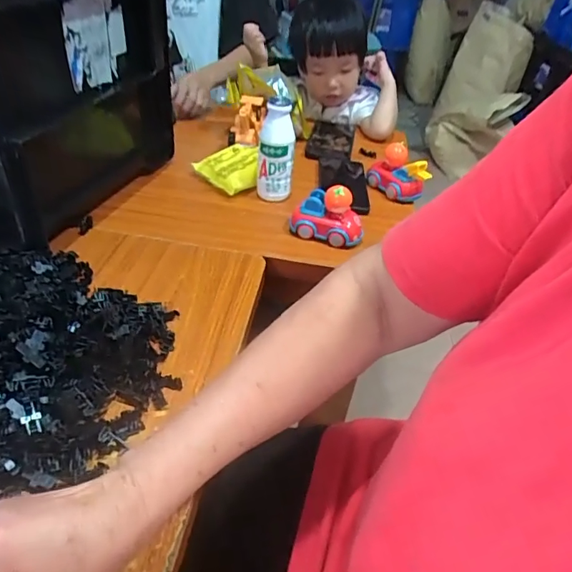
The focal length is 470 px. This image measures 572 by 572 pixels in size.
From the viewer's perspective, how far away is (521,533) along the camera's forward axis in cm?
19.5

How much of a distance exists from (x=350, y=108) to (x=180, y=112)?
35.6 cm

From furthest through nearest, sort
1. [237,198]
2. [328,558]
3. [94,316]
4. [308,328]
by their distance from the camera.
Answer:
[237,198] → [94,316] → [328,558] → [308,328]

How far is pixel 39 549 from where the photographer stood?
0.793ft

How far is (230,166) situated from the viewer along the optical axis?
2.388ft

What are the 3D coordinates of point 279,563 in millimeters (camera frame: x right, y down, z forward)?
(-7, 286, 480)

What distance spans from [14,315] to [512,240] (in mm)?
398

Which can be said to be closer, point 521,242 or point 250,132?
point 521,242

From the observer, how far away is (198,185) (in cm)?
73.1

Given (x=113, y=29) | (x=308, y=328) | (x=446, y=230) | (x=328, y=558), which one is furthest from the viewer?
(x=113, y=29)

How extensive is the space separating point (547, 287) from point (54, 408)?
0.358 metres

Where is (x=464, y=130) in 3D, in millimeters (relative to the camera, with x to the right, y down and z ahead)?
(838, -730, 2186)

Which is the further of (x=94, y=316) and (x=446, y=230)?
(x=94, y=316)

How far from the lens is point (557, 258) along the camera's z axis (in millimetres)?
226

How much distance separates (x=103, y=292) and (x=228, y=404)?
0.253m

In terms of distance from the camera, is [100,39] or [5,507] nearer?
[5,507]

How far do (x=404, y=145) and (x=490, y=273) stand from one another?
0.520 metres

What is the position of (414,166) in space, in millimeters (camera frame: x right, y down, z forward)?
(198, -183, 715)

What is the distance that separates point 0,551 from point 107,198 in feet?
1.757

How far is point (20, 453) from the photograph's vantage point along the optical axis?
0.348 m

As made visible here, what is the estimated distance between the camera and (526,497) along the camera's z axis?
20.0 centimetres

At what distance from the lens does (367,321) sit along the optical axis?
1.116 ft

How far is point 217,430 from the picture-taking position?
12.07 inches
